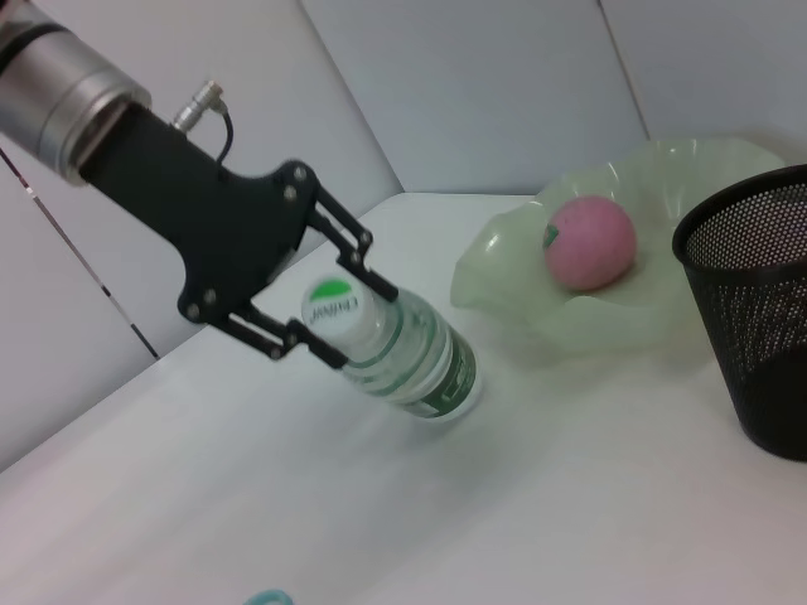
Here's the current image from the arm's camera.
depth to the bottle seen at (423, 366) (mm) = 440
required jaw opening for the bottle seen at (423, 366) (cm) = 7
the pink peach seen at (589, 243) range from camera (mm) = 512
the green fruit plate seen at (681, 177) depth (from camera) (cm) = 54
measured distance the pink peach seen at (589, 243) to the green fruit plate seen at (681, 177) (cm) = 9
